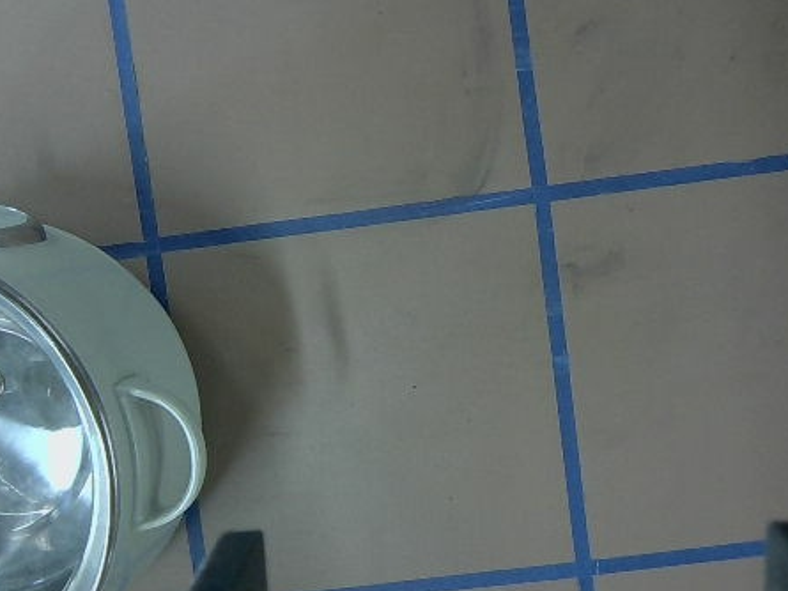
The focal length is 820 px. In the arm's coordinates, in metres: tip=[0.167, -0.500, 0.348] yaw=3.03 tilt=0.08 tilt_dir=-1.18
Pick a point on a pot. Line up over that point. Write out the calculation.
Pot: at (41, 445)
Spot straight below the gripper: (493, 322)
Offset right in the image ≈ -0.237 m
Offset up in the image ≈ -0.050 m
Image right, in the arm's axes = (cos(yaw), sin(yaw)) = (cos(3.03), sin(3.03)) = (-0.994, 0.111)
Image up, in the arm's axes = (-sin(yaw), cos(yaw)) = (-0.111, -0.994)
Move = offset right * image right + offset up * image up = -0.237 * (-0.994, 0.111) + (-0.050) * (-0.111, -0.994) = (0.241, 0.023) m
Target = tip + move = (0.167, -0.500) + (0.241, 0.023) = (0.408, -0.477) m
Distance to move = sqrt(0.241^2 + 0.023^2) = 0.242 m
Lined up already (within 0.02 m)? 0.242 >= 0.02, so no
